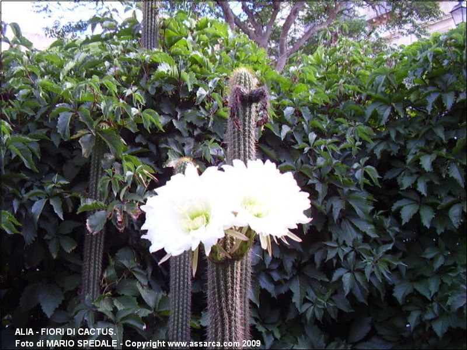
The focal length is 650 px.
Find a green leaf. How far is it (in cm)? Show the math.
Position in the image: (50, 298)
Endpoints: (47, 316), (52, 283)
Span in pixels = sqrt((52 - 47)^2 + (316 - 283)^2) = 33 px
Physical span ≈ 8.0 cm
Depth = focal length * physical span / span in pixels = 650 * 8.0 / 33 = 157.6 cm
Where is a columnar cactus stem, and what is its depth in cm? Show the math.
Position in the image: (94, 238)
Endpoints: (91, 300), (98, 137)
Span in pixels = sqrt((98 - 91)^2 + (300 - 137)^2) = 163 px
Physical span ≈ 39.1 cm
Depth = focal length * physical span / span in pixels = 650 * 39.1 / 163 = 155.9 cm
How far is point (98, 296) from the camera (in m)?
1.504
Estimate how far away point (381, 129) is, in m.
1.749
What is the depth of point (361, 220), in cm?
163.2
